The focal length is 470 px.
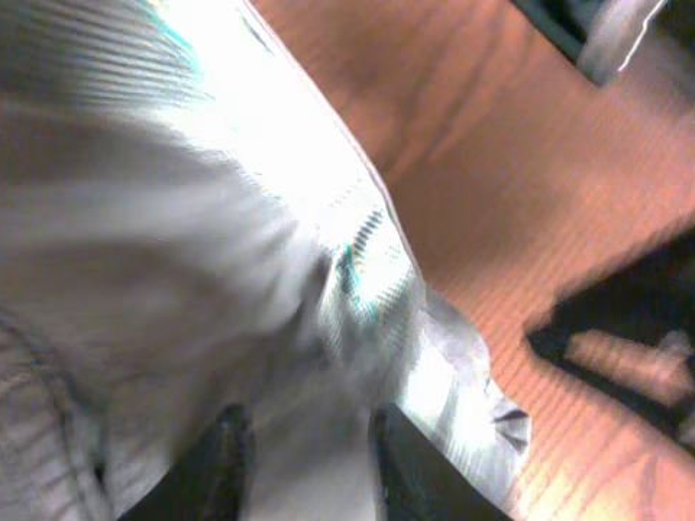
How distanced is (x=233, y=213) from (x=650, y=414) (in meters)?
0.174

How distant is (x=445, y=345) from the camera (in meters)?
0.227

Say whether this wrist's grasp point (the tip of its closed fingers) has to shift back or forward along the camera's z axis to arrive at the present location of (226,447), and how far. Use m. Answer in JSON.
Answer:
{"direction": "back", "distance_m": 0.022}

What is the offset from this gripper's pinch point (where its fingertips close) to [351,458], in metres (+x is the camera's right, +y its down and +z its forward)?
(0.009, 0.051, 0.108)

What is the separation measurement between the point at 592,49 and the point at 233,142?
0.227 meters

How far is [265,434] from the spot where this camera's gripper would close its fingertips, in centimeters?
11.1

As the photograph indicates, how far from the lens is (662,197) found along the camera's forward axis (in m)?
0.287

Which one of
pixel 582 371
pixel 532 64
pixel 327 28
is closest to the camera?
pixel 582 371

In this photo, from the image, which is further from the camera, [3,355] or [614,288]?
[3,355]

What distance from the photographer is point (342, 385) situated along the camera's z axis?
21.0 cm

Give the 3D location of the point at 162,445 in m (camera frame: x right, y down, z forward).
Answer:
(-0.075, 0.074, 0.184)

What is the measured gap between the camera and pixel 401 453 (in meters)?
0.072

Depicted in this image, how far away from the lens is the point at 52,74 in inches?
8.41

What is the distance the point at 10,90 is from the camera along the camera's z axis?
0.675ft

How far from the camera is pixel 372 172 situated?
24.4 centimetres

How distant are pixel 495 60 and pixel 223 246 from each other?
7.71 inches

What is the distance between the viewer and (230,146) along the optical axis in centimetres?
22.5

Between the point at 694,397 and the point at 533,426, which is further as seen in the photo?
the point at 533,426

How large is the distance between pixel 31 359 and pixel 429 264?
0.591ft

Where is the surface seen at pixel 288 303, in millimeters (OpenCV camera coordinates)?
(-27, 20, 214)

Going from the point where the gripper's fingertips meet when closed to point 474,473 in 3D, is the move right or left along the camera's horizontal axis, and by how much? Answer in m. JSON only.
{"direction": "right", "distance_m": 0.065}

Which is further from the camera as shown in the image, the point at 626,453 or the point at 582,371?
the point at 626,453

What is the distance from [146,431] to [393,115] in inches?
7.68

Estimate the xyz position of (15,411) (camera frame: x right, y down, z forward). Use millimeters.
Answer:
(-127, 58, 169)

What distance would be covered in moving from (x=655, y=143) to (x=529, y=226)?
0.111 meters

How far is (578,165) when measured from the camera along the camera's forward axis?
278mm

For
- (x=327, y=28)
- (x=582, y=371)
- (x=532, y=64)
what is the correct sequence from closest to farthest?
1. (x=582, y=371)
2. (x=327, y=28)
3. (x=532, y=64)
